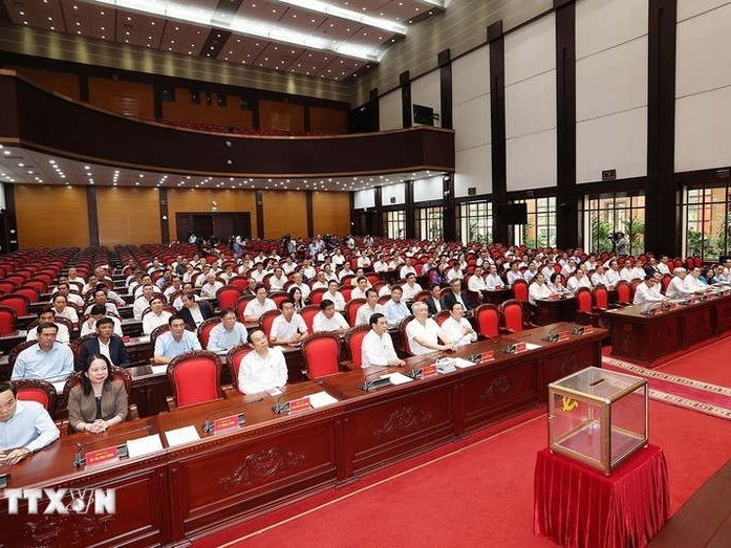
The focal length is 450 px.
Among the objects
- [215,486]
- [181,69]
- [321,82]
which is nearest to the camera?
[215,486]

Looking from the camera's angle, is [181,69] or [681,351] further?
[181,69]

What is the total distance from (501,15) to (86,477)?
2102 centimetres

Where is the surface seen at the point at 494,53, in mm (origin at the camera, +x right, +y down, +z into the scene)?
(5407, -9231, 18940)

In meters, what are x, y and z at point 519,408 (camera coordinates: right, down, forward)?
(1.55, 1.35, 4.55)

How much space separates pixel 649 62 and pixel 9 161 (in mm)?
19575

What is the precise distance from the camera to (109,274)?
11314 mm

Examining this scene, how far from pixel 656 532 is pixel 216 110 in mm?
27585

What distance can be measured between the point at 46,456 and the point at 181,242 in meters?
23.6

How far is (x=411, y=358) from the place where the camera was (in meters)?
4.42

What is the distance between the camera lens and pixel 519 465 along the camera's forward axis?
3.64 meters

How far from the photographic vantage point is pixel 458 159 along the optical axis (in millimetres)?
21625

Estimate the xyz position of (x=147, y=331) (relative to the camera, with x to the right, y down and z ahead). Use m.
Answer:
(-2.95, 0.78, 6.10)

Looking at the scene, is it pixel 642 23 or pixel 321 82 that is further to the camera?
pixel 321 82

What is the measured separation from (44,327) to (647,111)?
16269mm

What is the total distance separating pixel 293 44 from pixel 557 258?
56.6 ft

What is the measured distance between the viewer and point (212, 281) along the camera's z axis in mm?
8756

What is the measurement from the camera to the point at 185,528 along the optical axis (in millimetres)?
2811

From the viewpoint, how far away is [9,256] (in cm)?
1579

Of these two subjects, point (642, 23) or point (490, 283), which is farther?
point (642, 23)

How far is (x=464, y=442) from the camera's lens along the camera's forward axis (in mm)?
4050

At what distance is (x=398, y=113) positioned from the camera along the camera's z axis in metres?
25.3

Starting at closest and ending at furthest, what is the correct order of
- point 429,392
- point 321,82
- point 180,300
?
point 429,392 → point 180,300 → point 321,82
